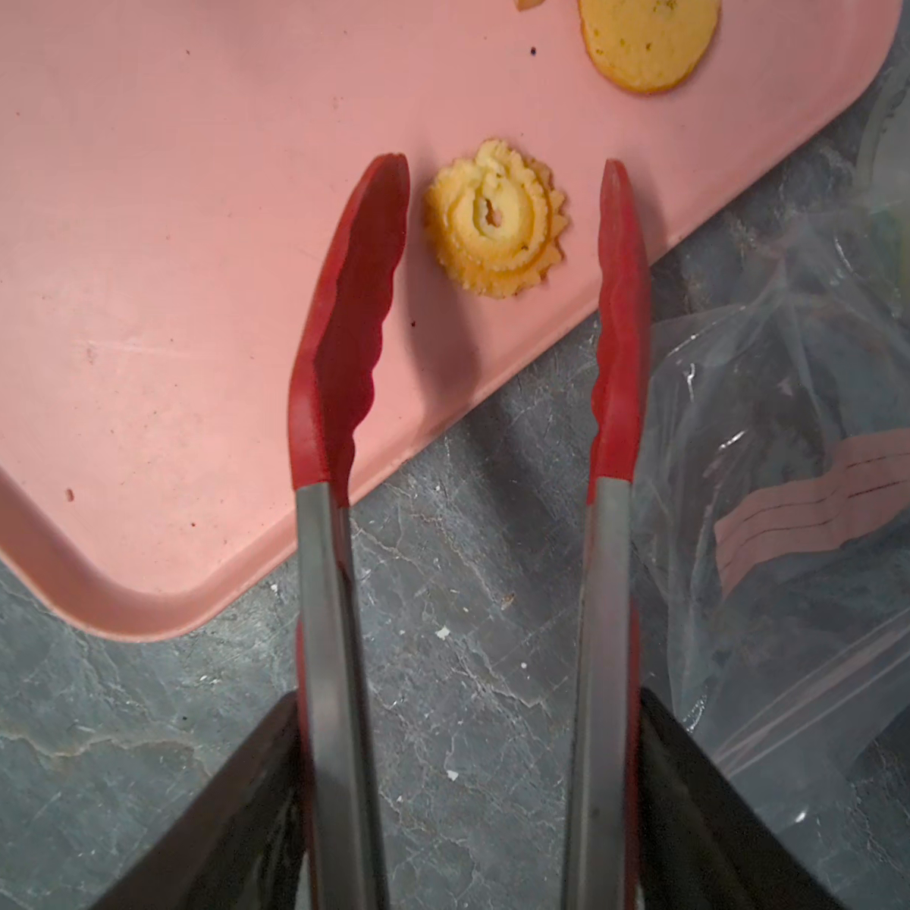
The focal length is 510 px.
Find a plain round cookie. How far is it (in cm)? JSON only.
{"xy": [645, 39], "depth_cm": 14.7}
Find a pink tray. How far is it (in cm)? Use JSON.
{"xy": [54, 187], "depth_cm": 14.2}
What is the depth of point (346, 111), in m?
0.147
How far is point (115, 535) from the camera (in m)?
0.159
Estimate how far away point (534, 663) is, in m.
0.184
